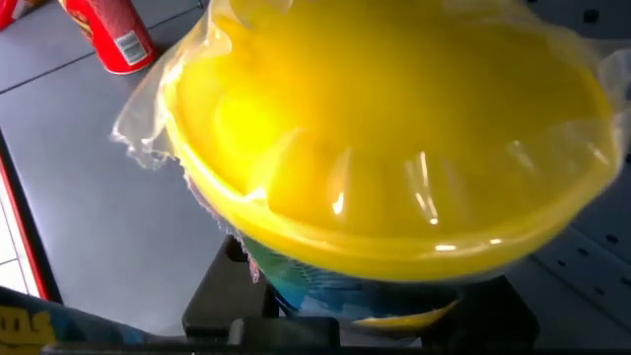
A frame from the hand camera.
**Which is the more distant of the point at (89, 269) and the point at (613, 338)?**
The point at (89, 269).

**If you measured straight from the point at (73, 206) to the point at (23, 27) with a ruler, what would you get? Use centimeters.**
About 37.6 cm.

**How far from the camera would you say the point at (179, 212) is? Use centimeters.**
About 27.4 cm.

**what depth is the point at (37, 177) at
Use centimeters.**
About 30.4 cm.

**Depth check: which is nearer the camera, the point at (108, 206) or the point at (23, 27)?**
The point at (108, 206).

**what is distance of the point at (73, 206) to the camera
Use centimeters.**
About 28.3 cm.

